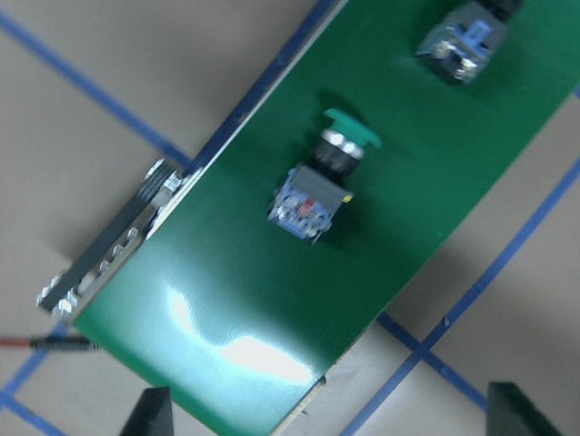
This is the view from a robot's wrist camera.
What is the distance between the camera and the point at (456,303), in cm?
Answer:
43.0 centimetres.
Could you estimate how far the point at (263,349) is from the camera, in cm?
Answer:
34.4 centimetres.
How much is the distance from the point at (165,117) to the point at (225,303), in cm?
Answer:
14.8 centimetres.
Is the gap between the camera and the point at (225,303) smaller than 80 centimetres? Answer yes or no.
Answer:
Yes.
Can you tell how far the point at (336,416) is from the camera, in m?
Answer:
0.436 metres.
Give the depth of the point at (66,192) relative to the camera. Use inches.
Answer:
15.2 inches.
